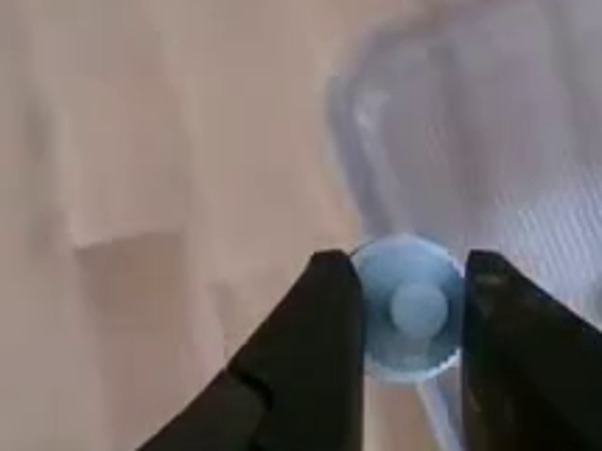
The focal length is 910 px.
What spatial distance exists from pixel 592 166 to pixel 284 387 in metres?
0.273

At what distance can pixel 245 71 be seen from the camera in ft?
1.030

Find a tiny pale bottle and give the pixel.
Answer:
(404, 309)

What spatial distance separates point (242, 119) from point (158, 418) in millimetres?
109

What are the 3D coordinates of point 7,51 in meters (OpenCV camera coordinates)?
(-0.101, -0.060, 0.310)

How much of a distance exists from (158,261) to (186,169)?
3.4 cm

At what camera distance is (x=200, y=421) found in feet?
0.223

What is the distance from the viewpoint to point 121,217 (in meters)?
0.318

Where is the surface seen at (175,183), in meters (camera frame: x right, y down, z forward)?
(-0.044, -0.015, 0.317)

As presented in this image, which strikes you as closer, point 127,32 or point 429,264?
point 429,264

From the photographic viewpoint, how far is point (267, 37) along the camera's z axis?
31.3 centimetres

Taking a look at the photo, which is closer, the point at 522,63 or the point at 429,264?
the point at 429,264

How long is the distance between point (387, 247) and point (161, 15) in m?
0.221

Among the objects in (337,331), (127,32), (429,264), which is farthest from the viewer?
(127,32)

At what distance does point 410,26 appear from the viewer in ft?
1.031

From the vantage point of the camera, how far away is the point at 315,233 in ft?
1.053

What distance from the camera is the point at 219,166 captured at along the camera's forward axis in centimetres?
31.7

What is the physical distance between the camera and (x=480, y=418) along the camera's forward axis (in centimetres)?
8.8
